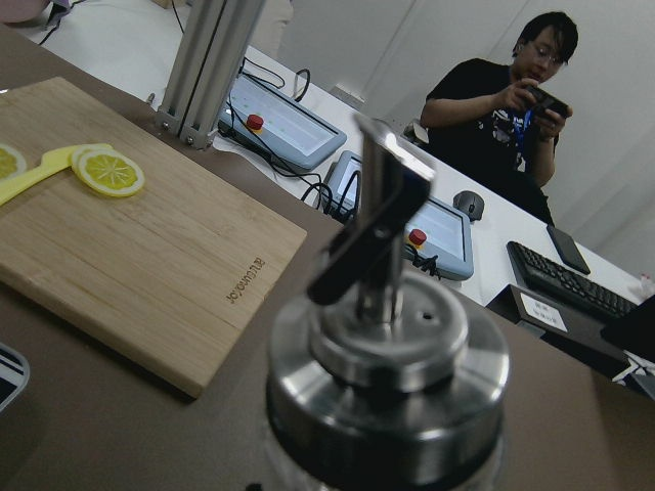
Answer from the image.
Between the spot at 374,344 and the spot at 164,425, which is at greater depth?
the spot at 164,425
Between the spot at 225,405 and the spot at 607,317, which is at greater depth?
the spot at 607,317
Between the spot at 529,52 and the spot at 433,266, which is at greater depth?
the spot at 529,52
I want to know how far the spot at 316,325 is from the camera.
0.167 meters
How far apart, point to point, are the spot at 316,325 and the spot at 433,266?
0.557 meters
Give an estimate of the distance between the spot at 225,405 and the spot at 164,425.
0.047 meters
